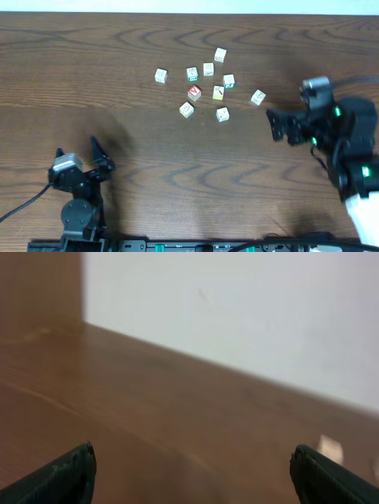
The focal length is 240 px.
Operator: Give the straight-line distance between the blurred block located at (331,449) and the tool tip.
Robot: 34.7cm
